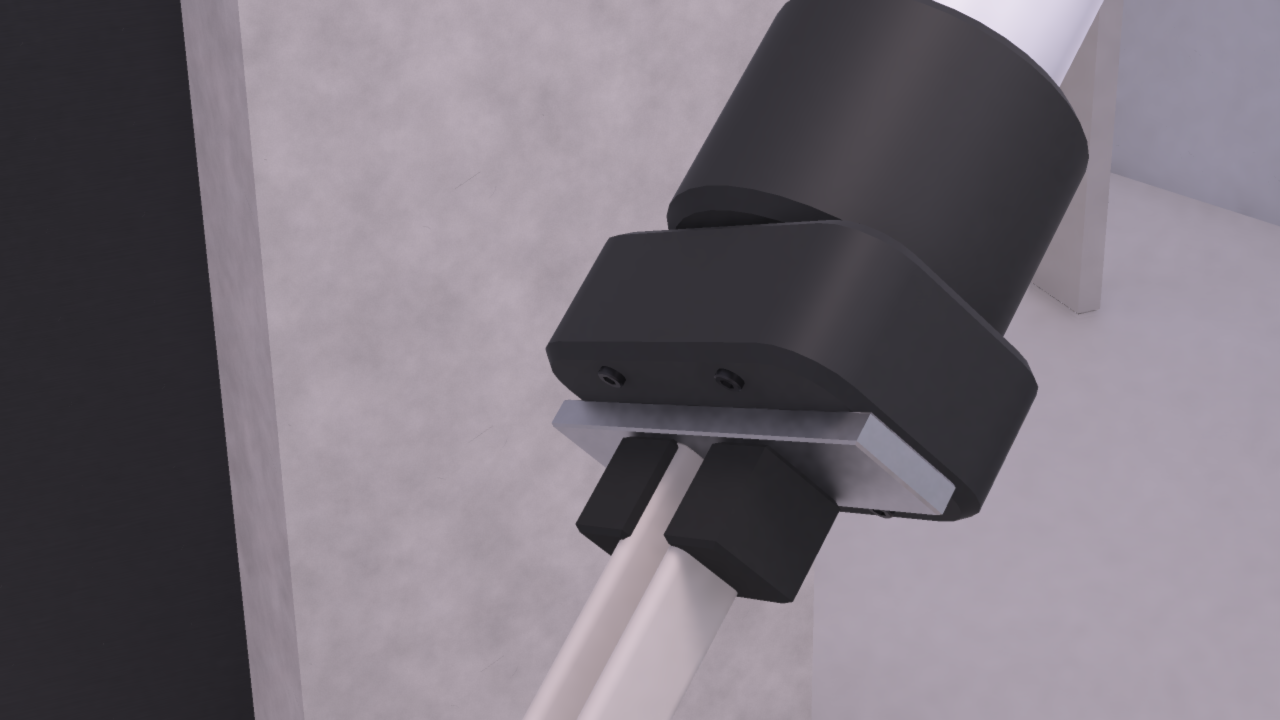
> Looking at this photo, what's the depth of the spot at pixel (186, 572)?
2.20 m or so.
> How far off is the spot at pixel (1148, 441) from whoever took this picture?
2.95 m or so.
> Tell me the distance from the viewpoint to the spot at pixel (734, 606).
Roughly 2.01 m from the viewpoint.
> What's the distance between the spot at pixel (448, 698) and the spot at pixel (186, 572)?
Best guess: 0.39 m.
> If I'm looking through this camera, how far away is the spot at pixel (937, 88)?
Estimated at 0.40 m.
